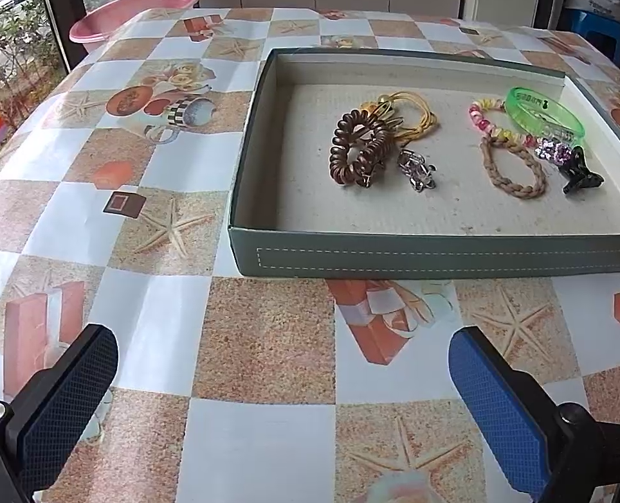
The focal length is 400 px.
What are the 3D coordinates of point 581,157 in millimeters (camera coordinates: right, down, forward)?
(199, -62, 233)

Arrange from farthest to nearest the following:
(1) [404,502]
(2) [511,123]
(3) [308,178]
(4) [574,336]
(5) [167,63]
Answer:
(5) [167,63]
(2) [511,123]
(3) [308,178]
(4) [574,336]
(1) [404,502]

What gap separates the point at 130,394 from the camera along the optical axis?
0.526ft

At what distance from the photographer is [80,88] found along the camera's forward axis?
32.1 cm

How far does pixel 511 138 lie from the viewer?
26.6 centimetres

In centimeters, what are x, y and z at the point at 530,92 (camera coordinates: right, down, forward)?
(20.1, -13.6, 29.6)

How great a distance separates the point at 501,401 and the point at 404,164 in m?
0.20

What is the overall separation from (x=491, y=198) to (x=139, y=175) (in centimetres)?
23.5

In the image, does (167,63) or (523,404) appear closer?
(523,404)

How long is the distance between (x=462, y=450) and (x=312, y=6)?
1.56m

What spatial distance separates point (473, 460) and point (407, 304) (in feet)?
0.28

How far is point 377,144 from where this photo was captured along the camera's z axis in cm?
24.0

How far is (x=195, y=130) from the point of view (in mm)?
285

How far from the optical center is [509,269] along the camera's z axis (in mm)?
194

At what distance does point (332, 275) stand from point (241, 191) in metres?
0.06

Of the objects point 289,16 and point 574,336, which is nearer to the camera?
point 574,336

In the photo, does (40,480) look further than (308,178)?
No

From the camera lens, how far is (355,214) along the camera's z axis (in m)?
0.23

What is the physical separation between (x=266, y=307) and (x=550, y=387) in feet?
0.49

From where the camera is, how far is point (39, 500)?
0.12 m

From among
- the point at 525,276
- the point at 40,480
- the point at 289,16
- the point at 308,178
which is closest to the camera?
the point at 40,480

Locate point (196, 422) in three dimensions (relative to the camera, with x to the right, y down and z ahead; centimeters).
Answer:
(-4.8, 7.5, 15.6)

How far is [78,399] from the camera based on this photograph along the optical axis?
0.07 m
